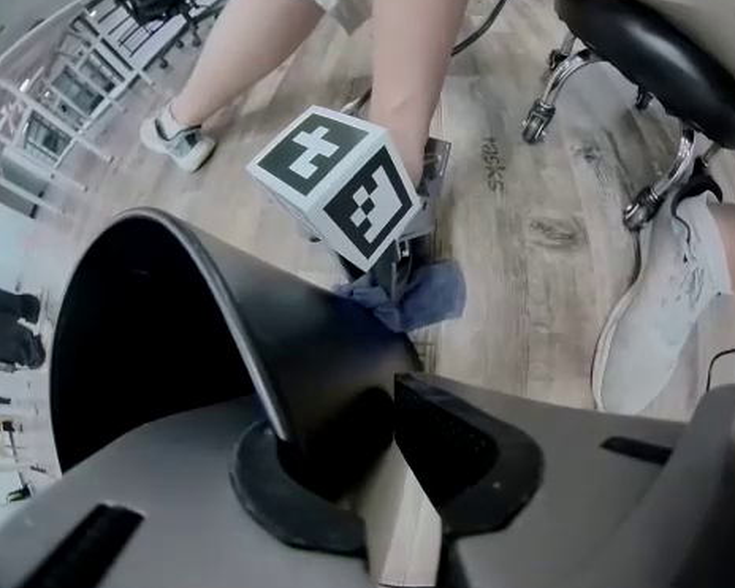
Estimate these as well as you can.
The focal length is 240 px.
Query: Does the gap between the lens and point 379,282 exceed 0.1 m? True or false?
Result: true
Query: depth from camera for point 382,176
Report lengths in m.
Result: 0.122
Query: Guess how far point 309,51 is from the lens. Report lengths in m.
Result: 0.460
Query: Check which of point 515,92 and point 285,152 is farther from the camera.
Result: point 515,92
